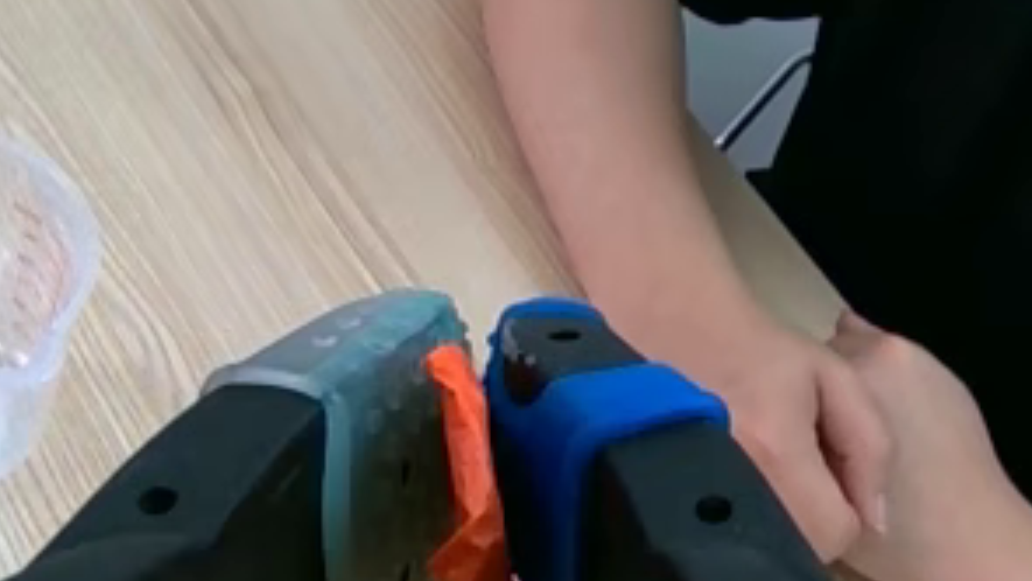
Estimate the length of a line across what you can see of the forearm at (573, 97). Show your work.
Physical span ≈ 7.8 cm
Edges: (511, 116), (683, 66)
Span in pixels = √((683 - 511)² + (116 - 66)²) = 179 px
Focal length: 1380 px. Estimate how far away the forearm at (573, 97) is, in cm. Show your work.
Distance = focal length · physical span / span in pixels = 1380 · 7.8 / 179 = 60.1 cm
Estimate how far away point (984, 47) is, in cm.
58.3
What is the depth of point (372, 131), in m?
0.591
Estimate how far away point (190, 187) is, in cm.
53.4
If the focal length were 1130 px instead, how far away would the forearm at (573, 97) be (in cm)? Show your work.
Distance = focal length · physical span / span in pixels = 1130 · 7.8 / 179 = 49.2 cm
